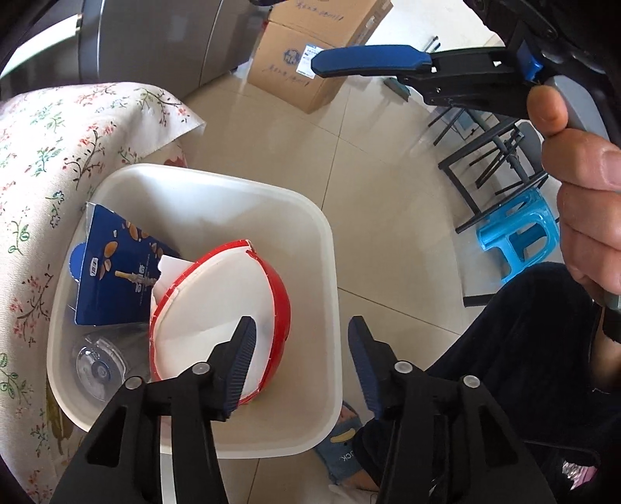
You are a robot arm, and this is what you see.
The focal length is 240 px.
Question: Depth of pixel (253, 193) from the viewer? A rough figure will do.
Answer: 212mm or so.

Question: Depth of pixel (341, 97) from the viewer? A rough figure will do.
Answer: 1091mm or so.

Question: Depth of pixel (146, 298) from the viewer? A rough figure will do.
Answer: 209mm or so.

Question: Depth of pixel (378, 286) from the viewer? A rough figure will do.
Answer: 606mm or so.

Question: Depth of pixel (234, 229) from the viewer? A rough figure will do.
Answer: 262mm or so.

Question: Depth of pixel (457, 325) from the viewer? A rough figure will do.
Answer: 691mm or so.

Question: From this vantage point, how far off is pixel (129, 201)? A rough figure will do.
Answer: 181mm.

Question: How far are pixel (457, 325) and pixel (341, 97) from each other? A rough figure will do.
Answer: The distance is about 1259mm.

